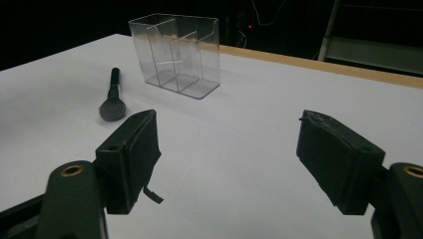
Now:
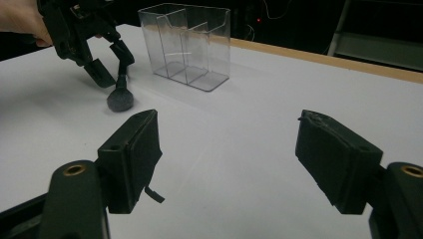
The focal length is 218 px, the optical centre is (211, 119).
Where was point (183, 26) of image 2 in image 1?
[173, 35]
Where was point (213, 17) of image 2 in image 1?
[202, 26]
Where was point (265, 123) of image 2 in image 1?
[256, 129]
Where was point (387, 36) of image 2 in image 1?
[374, 40]
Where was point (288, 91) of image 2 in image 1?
[278, 96]
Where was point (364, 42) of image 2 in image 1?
[353, 46]
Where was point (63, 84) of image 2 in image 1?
[54, 94]
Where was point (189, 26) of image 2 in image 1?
[179, 35]
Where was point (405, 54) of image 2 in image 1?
[392, 57]
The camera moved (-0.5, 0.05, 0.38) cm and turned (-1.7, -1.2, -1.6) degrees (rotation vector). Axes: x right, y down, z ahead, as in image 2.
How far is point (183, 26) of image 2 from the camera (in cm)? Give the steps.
In image 1: (173, 35)
Lens distortion: small
With the camera's turn undone = (173, 35) rotated by (1.7, 1.2, 1.6) degrees = (180, 27)
Disparity in x = 180 − 183 = -3 px, too small to triangulate
Estimated depth ≈ 33.3 cm
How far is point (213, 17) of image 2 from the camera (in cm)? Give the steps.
In image 1: (202, 26)
Lens distortion: small
With the camera's turn undone = (202, 26) rotated by (1.7, 1.2, 1.6) degrees = (209, 18)
Disparity in x = 209 − 213 = -4 px, too small to triangulate
Estimated depth ≈ 30.5 cm
